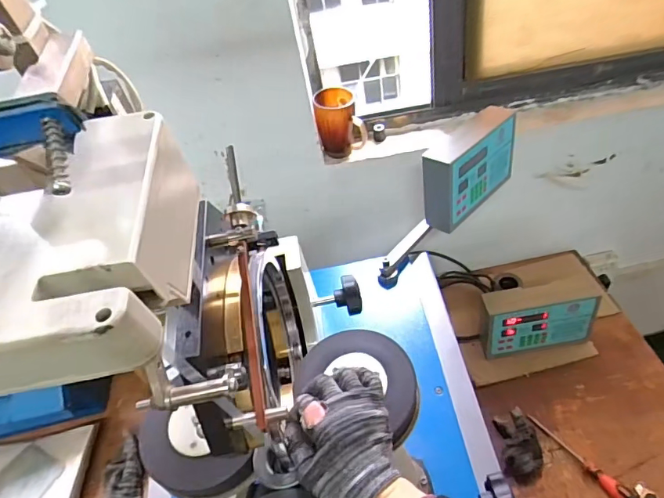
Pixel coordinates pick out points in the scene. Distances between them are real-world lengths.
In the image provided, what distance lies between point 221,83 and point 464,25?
1.532 feet

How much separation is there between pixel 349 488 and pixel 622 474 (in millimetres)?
628

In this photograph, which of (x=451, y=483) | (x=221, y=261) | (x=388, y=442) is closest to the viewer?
(x=388, y=442)

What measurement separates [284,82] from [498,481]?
2.265ft

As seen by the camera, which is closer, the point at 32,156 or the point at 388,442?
the point at 32,156

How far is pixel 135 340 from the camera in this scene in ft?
0.608

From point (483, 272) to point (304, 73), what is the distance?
63.6cm

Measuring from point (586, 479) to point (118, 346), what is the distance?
0.861 meters

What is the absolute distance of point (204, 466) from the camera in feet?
1.570

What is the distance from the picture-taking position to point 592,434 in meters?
0.807

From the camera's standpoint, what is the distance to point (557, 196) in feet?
3.399

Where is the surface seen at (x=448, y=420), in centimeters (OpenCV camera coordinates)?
(17.5, 25.6, 67.8)

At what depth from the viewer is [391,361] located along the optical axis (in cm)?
51.5

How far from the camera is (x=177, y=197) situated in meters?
0.248

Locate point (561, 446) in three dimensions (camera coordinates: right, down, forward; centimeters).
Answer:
(42.2, 36.5, 81.5)

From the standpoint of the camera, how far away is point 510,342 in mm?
928

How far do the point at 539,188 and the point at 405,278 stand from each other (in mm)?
415

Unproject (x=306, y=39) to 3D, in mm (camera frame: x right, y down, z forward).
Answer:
(-43, -374, 833)

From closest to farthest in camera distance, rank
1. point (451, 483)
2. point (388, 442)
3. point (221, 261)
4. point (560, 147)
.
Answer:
point (388, 442)
point (221, 261)
point (451, 483)
point (560, 147)

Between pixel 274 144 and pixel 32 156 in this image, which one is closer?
pixel 32 156

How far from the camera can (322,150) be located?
91.5 cm

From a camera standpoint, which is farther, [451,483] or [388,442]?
[451,483]

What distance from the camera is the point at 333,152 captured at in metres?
0.921
